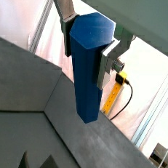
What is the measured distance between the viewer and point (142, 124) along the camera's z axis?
0.527 metres

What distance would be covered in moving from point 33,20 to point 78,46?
1045 millimetres

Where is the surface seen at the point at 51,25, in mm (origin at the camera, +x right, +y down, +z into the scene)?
(-273, -364, 944)

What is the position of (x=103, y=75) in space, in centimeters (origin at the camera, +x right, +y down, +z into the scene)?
(2.2, -0.7, 12.8)

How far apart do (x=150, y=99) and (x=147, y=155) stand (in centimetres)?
18.8

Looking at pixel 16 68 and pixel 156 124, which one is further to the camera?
pixel 156 124

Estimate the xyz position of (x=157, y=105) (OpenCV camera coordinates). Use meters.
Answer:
(0.325, 0.073, 0.514)

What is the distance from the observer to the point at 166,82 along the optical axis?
0.522 m

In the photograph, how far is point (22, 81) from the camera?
0.465 m

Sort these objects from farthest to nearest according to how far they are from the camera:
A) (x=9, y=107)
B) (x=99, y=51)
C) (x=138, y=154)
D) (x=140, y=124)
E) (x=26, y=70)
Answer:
(x=140, y=124)
(x=26, y=70)
(x=138, y=154)
(x=9, y=107)
(x=99, y=51)

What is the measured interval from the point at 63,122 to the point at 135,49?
460mm

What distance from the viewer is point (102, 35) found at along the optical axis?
5.04 inches

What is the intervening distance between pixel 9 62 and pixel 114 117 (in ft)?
1.715

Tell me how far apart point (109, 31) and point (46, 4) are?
1.046m

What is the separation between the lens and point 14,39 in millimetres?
910

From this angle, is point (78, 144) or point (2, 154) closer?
point (2, 154)

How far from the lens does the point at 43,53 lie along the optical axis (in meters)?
0.944

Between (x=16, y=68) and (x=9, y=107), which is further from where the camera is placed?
(x=16, y=68)

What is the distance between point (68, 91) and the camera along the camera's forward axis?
1.988 ft

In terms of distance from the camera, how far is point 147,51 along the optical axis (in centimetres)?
58.5

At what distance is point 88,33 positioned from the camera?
12.9 centimetres

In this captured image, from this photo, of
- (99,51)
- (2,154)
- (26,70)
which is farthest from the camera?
(26,70)

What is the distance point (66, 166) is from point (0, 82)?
1.068 ft
